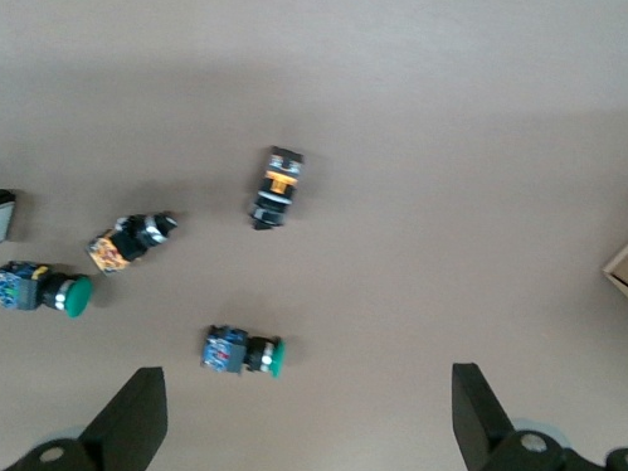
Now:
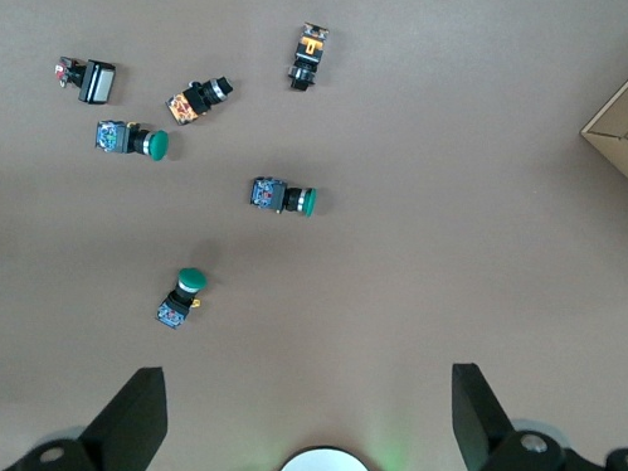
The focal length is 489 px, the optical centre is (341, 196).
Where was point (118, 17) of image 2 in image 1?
[17, 132]
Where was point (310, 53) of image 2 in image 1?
[277, 191]
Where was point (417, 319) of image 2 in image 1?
out of view
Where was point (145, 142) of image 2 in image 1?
[59, 296]
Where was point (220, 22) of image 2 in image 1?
[158, 140]
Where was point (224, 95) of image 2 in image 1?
[163, 236]
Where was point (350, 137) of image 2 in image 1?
[326, 279]
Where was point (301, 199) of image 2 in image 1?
[266, 358]
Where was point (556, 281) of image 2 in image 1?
[563, 426]
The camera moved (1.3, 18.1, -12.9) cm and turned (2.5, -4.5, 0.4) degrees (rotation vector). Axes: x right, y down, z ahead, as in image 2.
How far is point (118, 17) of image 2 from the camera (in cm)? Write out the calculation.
Same point in image 1: (17, 132)
Lens distortion: small
With the camera's turn undone = (17, 132) rotated by (-2.5, 4.5, -0.4) degrees = (71, 158)
Disparity in y = 158 - 17 = 141 px
Pixels from centre = 158 - 196 = -38 px
Depth = (focal length * move down - pixels from centre * move ahead) / disparity = (489 * 18.1 - (-38) * (-12.9)) / 141 = (8850.9 - 490.2) / 141 = 8360.7 / 141 = 59.3 cm
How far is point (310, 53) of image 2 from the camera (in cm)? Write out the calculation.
Same point in image 1: (277, 191)
Lens distortion: small
With the camera's turn undone = (277, 191) rotated by (-2.5, 4.5, -0.4) degrees = (316, 213)
Disparity in y = 213 - 53 = 160 px
Pixels from centre = 213 - 196 = 17 px
Depth = (focal length * move down - pixels from centre * move ahead) / disparity = (489 * 18.1 - 17 * (-12.9)) / 160 = (8850.9 - (-219.3)) / 160 = 9070.2 / 160 = 56.7 cm
